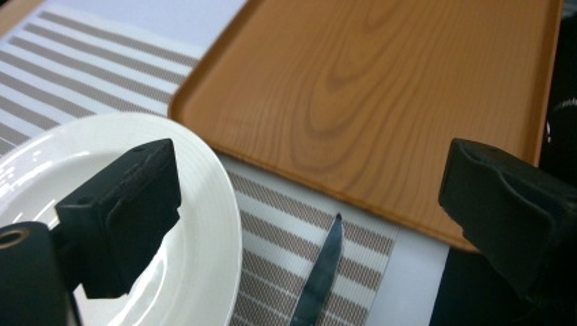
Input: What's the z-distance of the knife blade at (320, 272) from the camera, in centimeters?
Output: 18
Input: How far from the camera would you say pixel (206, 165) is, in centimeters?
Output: 19
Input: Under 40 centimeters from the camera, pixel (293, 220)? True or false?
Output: true
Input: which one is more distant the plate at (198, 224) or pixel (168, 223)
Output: plate at (198, 224)
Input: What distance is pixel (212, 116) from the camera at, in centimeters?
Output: 25
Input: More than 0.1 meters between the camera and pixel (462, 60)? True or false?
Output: true
